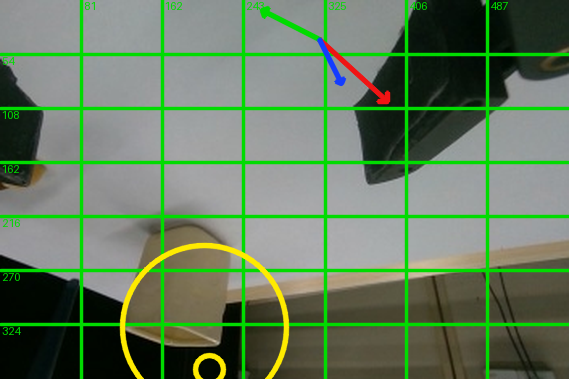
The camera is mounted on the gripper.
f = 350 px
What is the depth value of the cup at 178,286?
Its depth is about 33.4 cm.
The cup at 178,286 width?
9.6 cm or so.
